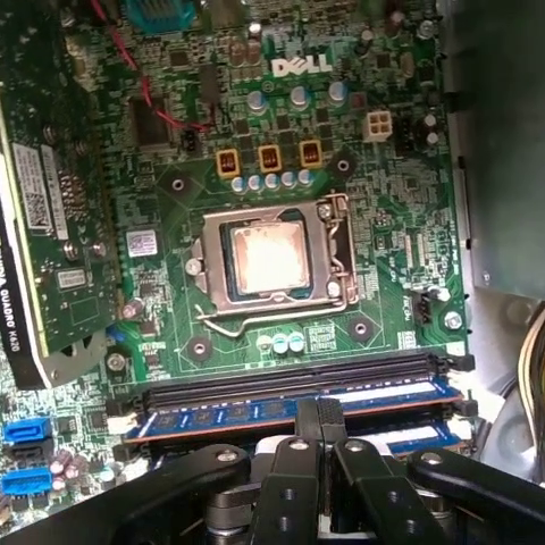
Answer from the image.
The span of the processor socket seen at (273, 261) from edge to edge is 5.1 cm.
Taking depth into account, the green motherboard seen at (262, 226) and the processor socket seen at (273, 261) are 1.6 cm apart.
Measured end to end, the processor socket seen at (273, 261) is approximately 7.3 cm.
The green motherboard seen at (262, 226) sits 19.9 cm from the camera.
